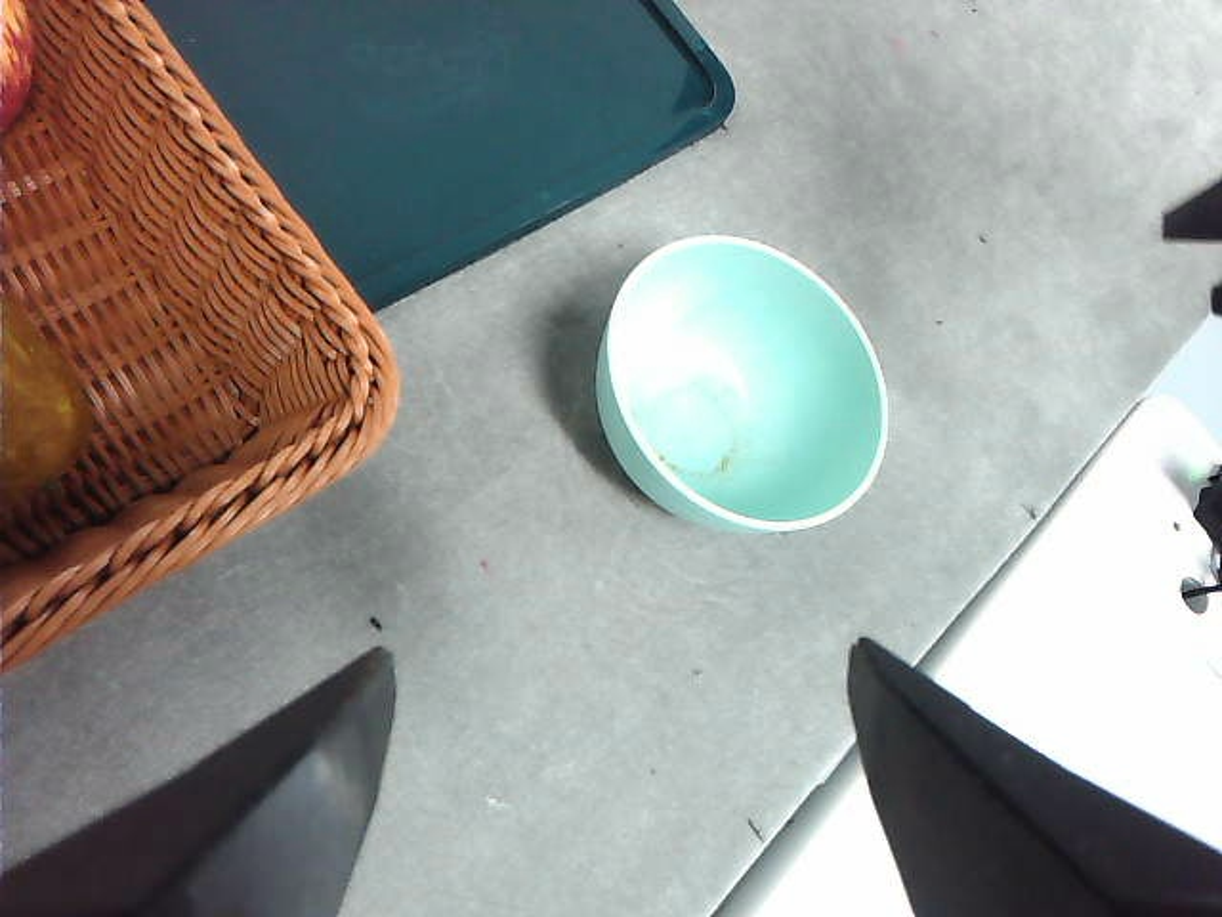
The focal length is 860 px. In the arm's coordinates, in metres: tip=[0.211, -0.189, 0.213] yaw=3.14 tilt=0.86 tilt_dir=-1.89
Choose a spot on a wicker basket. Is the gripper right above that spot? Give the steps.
Wicker basket: pixel (174, 365)
Where the gripper would land: (435, 787)
Offset right in the image: about -0.101 m
Offset up in the image: about 0.129 m
Image right, in the arm's axes = (cos(yaw), sin(yaw)) = (cos(3.14), sin(3.14)) = (-1.000, 0.002)
Image up, in the arm's axes = (-sin(yaw), cos(yaw)) = (-0.002, -1.000)
Move = offset right * image right + offset up * image up = -0.101 * (-1.000, 0.002) + 0.129 * (-0.002, -1.000) = (0.101, -0.129) m
New position = tip + move = (0.211, -0.189) + (0.101, -0.129) = (0.312, -0.318) m
Length of the move = sqrt(0.101^2 + (-0.129)^2) = 0.164 m
Lined up (within 0.02 m)? 0.164 >= 0.02, so no
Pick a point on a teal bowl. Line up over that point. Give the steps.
Teal bowl: pixel (743, 383)
Where the gripper would land: (435, 787)
Offset right in the image: about 0.123 m
Offset up in the image: about 0.175 m
Image right, in the arm's axes = (cos(yaw), sin(yaw)) = (cos(3.14), sin(3.14)) = (-1.000, 0.002)
Image up, in the arm's axes = (-sin(yaw), cos(yaw)) = (-0.002, -1.000)
Move = offset right * image right + offset up * image up = 0.123 * (-1.000, 0.002) + 0.175 * (-0.002, -1.000) = (-0.123, -0.175) m
New position = tip + move = (0.211, -0.189) + (-0.123, -0.175) = (0.088, -0.364) m
Length of the move = sqrt((-0.123)^2 + (-0.175)^2) = 0.214 m
Lined up already (within 0.02 m)? 0.214 >= 0.02, so no
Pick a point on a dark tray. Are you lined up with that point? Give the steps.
Dark tray: pixel (442, 115)
Where the gripper would land: (435, 787)
Offset right in the image: about -0.024 m
Offset up in the image: about 0.270 m
Image right, in the arm's axes = (cos(yaw), sin(yaw)) = (cos(3.14), sin(3.14)) = (-1.000, 0.002)
Image up, in the arm's axes = (-sin(yaw), cos(yaw)) = (-0.002, -1.000)
Move = offset right * image right + offset up * image up = -0.024 * (-1.000, 0.002) + 0.270 * (-0.002, -1.000) = (0.023, -0.270) m
New position = tip + move = (0.211, -0.189) + (0.023, -0.270) = (0.234, -0.459) m
Length of the move = sqrt(0.023^2 + (-0.270)^2) = 0.271 m
Lined up (within 0.02 m)? 0.271 >= 0.02, so no
